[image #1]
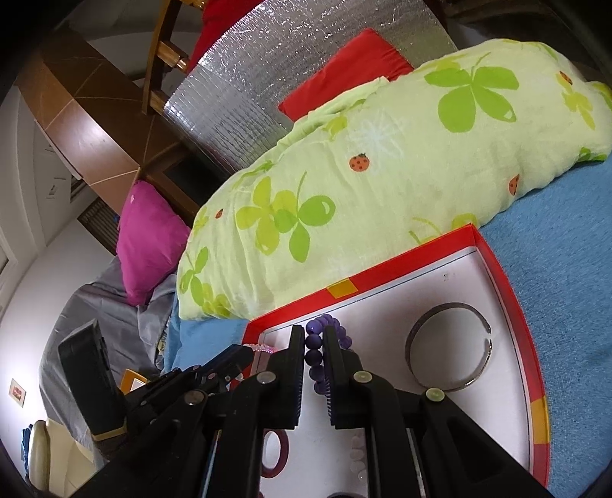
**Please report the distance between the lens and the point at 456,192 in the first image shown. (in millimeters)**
~154 mm

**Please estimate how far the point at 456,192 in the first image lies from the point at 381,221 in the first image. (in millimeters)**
~72 mm

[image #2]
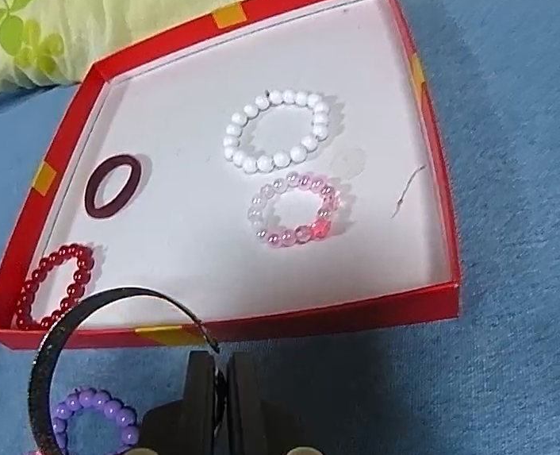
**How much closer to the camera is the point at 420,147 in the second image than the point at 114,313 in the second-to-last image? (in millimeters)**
363 mm

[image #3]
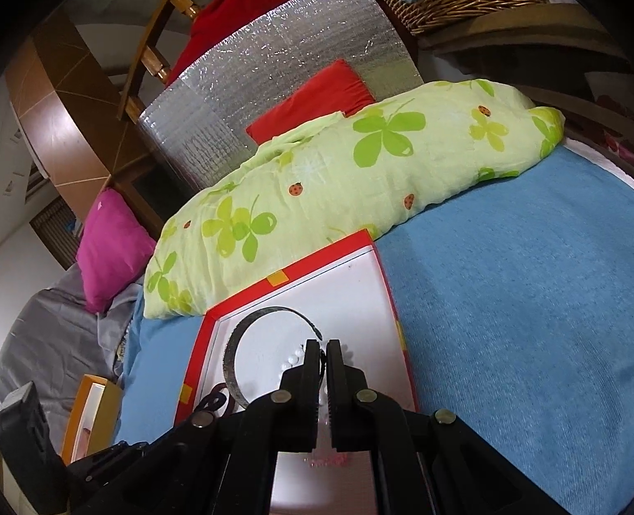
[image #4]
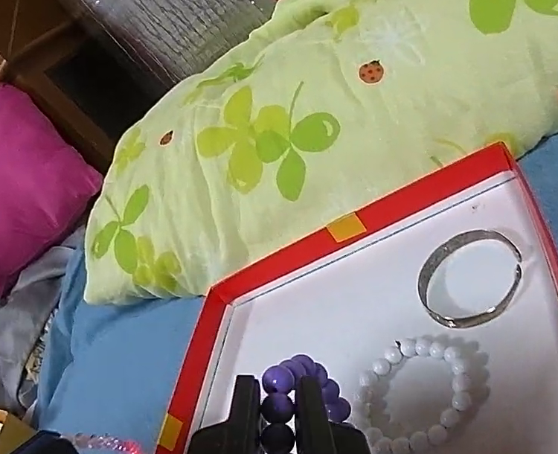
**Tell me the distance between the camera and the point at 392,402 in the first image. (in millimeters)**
~61 mm

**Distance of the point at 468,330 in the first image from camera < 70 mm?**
no

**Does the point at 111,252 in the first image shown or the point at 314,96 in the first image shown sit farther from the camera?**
the point at 111,252 in the first image shown

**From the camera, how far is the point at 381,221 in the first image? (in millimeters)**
~199 mm

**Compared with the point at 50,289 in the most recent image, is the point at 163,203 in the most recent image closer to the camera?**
yes

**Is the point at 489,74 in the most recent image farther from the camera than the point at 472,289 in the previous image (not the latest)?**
yes

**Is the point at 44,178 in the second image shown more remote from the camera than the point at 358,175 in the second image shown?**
yes

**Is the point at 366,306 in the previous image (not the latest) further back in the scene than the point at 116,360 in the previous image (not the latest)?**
no

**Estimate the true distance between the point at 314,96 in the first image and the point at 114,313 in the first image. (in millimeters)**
~974 mm

